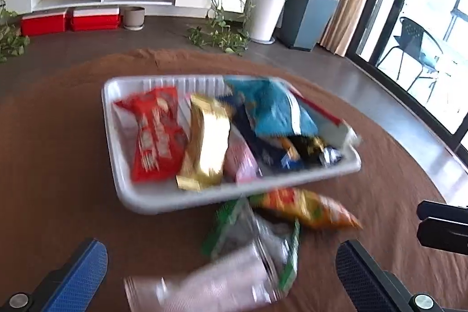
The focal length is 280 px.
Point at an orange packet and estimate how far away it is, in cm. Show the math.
Position in the image: (307, 209)
Edges: (301, 224), (313, 192)
Apparent size = √((313 − 301)² + (224 − 192)²) = 34 px
True size ≈ 3.3 cm
Distance = focal length × true size ÷ apparent size = 280 × 3.3 ÷ 34 = 27.2 cm
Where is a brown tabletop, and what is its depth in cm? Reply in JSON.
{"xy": [3, 153], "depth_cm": 24.0}
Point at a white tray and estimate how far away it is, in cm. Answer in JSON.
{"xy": [156, 201], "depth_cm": 21.6}
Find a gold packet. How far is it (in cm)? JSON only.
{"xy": [206, 144], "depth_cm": 24.8}
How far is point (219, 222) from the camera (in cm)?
22.7
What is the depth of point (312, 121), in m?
0.309
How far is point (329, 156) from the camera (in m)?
0.307
